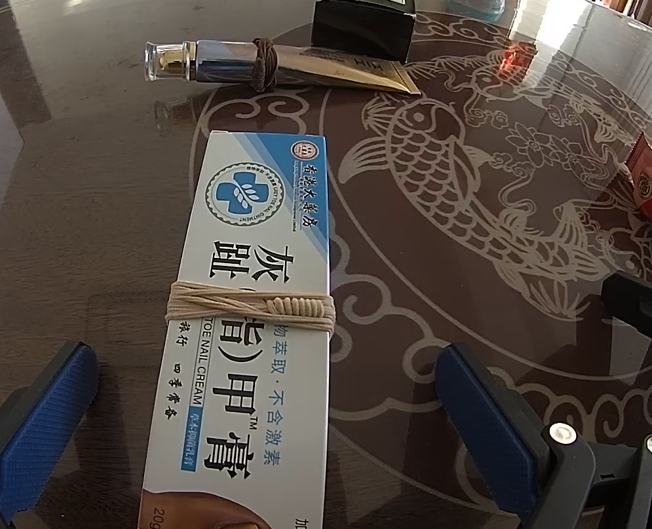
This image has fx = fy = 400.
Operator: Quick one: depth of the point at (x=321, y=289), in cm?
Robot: approximately 10.6 centimeters
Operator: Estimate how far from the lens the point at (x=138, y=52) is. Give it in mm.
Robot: approximately 202 millimeters
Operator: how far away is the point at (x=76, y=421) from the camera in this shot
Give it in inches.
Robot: approximately 3.5 inches
